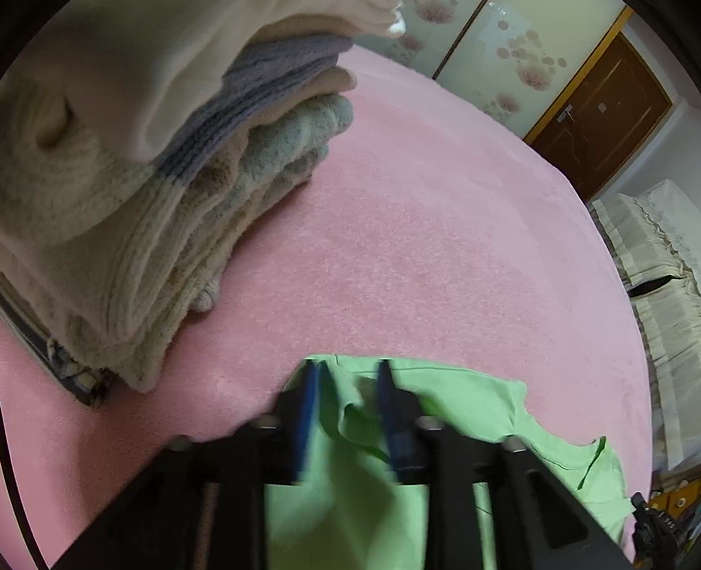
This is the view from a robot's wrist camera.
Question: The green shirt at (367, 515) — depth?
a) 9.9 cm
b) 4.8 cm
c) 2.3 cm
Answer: a

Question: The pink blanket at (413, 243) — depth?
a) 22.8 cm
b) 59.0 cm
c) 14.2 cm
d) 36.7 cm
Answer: a

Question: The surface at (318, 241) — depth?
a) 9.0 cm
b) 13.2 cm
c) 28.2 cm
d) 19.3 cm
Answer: d

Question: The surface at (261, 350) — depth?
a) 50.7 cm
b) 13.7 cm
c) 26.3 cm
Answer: b

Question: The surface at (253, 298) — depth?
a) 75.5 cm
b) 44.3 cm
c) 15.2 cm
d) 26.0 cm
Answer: c

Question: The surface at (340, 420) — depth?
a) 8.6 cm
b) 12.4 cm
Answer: b

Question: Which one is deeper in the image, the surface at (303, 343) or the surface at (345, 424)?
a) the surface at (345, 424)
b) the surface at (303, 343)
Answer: b

